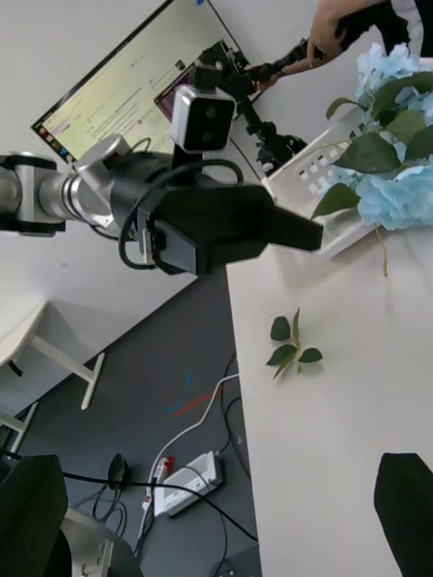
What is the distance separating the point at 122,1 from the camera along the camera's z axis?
184.3cm

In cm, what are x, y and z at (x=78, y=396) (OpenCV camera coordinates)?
(-114.8, 92.1, 305.0)

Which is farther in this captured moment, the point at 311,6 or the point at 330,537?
the point at 311,6

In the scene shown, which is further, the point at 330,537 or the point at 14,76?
the point at 14,76

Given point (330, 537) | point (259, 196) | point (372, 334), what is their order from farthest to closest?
point (372, 334) > point (330, 537) > point (259, 196)

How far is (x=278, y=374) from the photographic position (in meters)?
0.557

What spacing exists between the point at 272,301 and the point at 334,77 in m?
2.051

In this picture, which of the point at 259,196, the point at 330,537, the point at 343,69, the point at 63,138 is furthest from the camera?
the point at 343,69

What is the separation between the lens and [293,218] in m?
0.285

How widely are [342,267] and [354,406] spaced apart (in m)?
0.264

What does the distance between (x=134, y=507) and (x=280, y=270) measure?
1.526m

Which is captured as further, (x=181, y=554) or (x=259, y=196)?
(x=181, y=554)

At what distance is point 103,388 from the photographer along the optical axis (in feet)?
9.254

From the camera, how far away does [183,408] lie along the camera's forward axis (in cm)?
196.0

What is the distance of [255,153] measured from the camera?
232.0cm

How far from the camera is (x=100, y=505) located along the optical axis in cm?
187.2

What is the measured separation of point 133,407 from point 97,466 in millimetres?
395

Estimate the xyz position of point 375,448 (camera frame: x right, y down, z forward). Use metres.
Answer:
(0.179, 0.174, 0.384)

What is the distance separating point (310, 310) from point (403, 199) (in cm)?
21.9

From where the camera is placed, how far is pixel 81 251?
2677 millimetres

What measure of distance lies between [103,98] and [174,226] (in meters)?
1.799

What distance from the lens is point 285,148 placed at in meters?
1.020

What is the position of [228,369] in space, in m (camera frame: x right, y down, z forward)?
(0.091, 0.432, 1.928)
